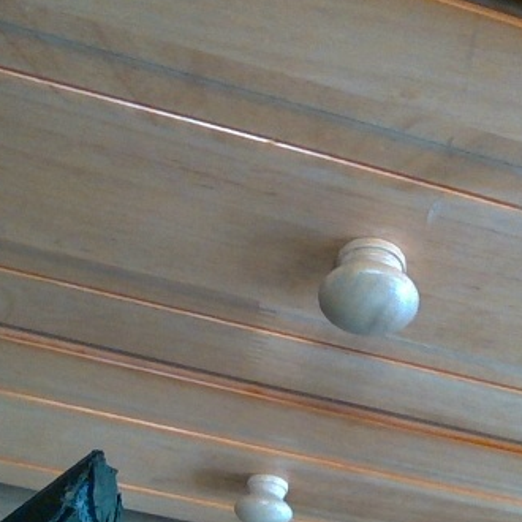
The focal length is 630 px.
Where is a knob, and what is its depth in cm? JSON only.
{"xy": [369, 291], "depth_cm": 15.5}
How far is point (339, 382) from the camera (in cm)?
21.8
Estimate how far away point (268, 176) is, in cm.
15.3
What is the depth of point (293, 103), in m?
0.137
